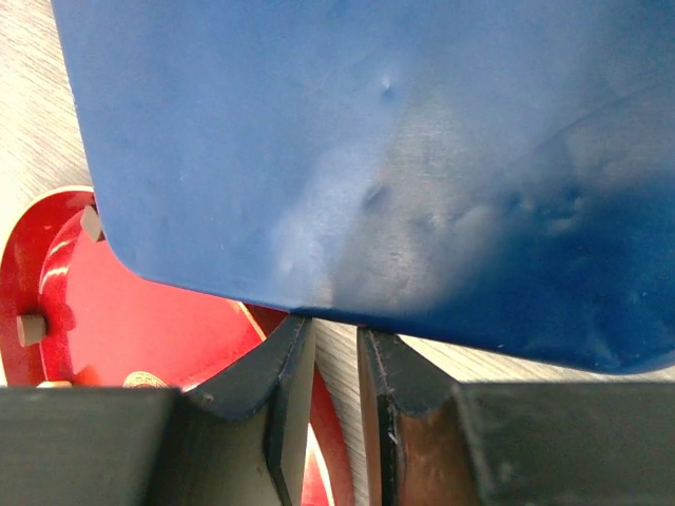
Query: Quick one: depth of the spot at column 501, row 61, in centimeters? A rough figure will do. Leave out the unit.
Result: 9
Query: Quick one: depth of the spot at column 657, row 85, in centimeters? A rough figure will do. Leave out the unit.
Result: 8
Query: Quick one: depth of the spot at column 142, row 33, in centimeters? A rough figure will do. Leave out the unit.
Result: 13
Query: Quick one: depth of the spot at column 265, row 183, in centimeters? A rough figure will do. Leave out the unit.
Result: 12
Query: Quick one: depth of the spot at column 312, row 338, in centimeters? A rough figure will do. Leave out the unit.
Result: 13
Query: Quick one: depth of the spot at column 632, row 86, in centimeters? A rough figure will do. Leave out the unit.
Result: 8
